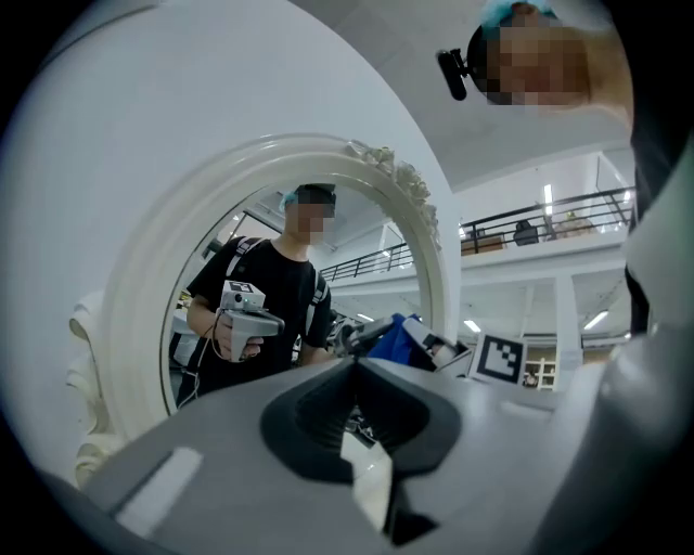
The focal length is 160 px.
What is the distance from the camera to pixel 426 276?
358mm

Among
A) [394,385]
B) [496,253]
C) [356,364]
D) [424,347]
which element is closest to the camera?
[394,385]

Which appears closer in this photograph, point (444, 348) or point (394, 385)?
point (394, 385)

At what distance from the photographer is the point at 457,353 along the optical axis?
180 mm

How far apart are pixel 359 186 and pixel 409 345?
296 millimetres

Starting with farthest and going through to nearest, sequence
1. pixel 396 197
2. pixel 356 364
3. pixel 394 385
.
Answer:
pixel 396 197
pixel 356 364
pixel 394 385

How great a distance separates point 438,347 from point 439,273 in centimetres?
19.5

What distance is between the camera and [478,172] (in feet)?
8.16

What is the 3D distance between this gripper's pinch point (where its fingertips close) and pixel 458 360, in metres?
0.14

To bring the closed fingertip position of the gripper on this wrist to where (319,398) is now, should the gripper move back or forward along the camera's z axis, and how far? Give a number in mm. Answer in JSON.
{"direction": "back", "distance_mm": 40}

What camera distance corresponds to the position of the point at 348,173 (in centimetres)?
24.5

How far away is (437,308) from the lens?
348 millimetres

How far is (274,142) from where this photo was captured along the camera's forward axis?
142 millimetres

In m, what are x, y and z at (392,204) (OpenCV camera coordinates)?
(0.086, -0.149, 0.311)

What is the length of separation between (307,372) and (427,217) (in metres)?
0.35

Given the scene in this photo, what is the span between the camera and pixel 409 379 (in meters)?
0.07

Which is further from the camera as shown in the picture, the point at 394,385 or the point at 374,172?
the point at 374,172

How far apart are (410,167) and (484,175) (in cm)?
392.4

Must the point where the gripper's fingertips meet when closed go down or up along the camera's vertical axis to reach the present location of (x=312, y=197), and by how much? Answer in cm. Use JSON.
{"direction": "up", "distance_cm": 31.3}

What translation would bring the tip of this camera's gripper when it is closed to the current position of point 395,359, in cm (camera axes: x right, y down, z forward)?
(7.0, 8.6, 14.7)

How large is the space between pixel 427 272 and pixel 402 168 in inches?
8.92

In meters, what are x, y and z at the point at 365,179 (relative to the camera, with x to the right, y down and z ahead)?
(0.029, -0.173, 0.263)

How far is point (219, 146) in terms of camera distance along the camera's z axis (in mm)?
107

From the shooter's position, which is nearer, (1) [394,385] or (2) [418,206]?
(1) [394,385]

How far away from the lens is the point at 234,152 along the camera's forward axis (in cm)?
11.8

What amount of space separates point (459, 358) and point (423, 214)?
0.909 ft

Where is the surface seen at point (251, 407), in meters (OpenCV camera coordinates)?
(-0.038, 0.050, 0.047)
